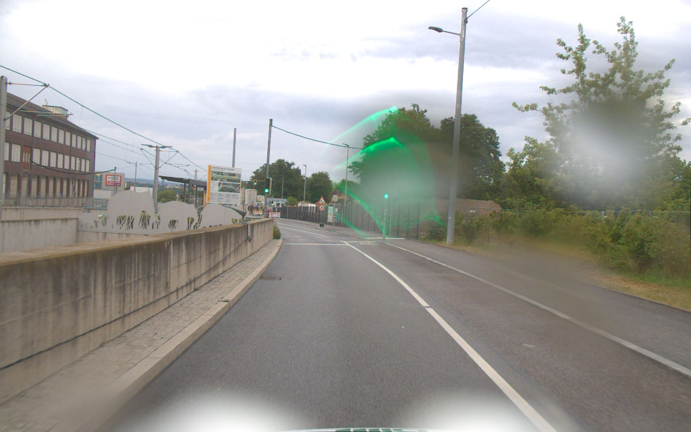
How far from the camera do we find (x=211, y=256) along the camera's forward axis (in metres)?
11.1

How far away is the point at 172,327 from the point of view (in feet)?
22.5

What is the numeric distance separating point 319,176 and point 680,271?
45039 mm

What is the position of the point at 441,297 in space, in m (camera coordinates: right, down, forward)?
(1.68, 1.50, 10.79)

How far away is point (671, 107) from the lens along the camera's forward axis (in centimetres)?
3349

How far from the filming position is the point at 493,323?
27.2 ft

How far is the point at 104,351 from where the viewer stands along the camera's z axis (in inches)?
218

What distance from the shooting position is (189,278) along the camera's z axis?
9.16m

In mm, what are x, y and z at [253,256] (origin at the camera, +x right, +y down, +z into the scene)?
(-2894, 1252, 17298)

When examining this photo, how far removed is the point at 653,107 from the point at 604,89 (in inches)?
122

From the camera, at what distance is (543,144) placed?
31.7m

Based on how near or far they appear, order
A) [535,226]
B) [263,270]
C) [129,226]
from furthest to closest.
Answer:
[129,226] → [535,226] → [263,270]

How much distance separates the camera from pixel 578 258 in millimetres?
18846

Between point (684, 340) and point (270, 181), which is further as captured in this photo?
point (270, 181)

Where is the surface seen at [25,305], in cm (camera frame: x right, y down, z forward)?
(-236, 64, 420)

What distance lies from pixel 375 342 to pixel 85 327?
3.17 metres

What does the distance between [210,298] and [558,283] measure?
26.0 feet

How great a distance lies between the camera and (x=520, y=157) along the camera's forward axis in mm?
35250

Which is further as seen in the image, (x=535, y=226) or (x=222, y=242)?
(x=535, y=226)

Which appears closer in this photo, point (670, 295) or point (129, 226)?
point (670, 295)

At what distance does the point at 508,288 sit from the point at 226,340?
6.88 m

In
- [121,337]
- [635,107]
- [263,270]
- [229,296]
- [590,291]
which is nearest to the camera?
[121,337]

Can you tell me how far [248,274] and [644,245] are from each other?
10298 mm
